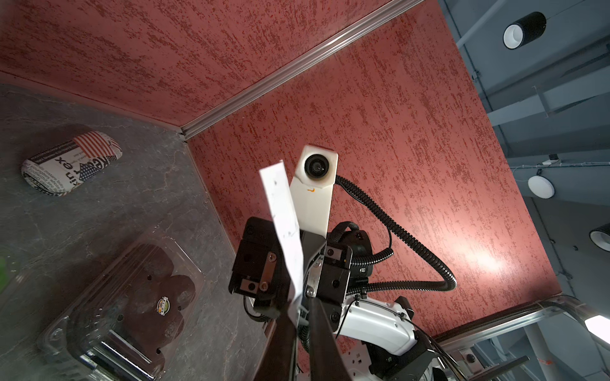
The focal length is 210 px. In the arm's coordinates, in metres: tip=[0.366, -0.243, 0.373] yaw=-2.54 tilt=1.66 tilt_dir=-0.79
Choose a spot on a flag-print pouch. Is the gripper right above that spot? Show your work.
Flag-print pouch: at (70, 163)
Where the gripper would land: below the image
Error right in the image ~ -0.187 m
Error up in the image ~ 0.254 m
Image right, in the arm's axes = (cos(yaw), sin(yaw)) = (cos(-2.54), sin(-2.54)) = (-0.824, -0.566)
Image up, in the arm's axes = (-sin(yaw), cos(yaw)) = (0.566, -0.824)
Move = error right * image right + error up * image up = -0.187 * (-0.824, -0.566) + 0.254 * (0.566, -0.824) = (0.298, -0.103) m
Goal = tip + move = (0.366, -0.243) + (0.298, -0.103) = (0.664, -0.346) m
Length of the move = sqrt(0.298**2 + (-0.103)**2) = 0.315 m
Lined up (within 0.02 m)? 0.315 >= 0.02, so no
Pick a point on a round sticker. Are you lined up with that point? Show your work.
Round sticker: at (162, 304)
Where the gripper would land: below the image
Error right in the image ~ 0.055 m
Error up in the image ~ 0.195 m
Image right, in the arm's axes = (cos(yaw), sin(yaw)) = (cos(-2.54), sin(-2.54)) = (-0.824, -0.566)
Image up, in the arm's axes = (-sin(yaw), cos(yaw)) = (0.566, -0.824)
Move = error right * image right + error up * image up = 0.055 * (-0.824, -0.566) + 0.195 * (0.566, -0.824) = (0.065, -0.192) m
Goal = tip + move = (0.366, -0.243) + (0.065, -0.192) = (0.431, -0.435) m
Length of the move = sqrt(0.065**2 + (-0.192)**2) = 0.203 m
Lined up (within 0.02 m)? 0.203 >= 0.02, so no
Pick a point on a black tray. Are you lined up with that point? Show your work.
Black tray: at (142, 297)
Where the gripper would land: below the image
Error right in the image ~ 0.026 m
Error up in the image ~ 0.182 m
Image right, in the arm's axes = (cos(yaw), sin(yaw)) = (cos(-2.54), sin(-2.54)) = (-0.824, -0.566)
Image up, in the arm's axes = (-sin(yaw), cos(yaw)) = (0.566, -0.824)
Move = error right * image right + error up * image up = 0.026 * (-0.824, -0.566) + 0.182 * (0.566, -0.824) = (0.082, -0.165) m
Goal = tip + move = (0.366, -0.243) + (0.082, -0.165) = (0.448, -0.408) m
Length of the move = sqrt(0.082**2 + (-0.165)**2) = 0.184 m
Lined up (within 0.02 m)? 0.184 >= 0.02, so no
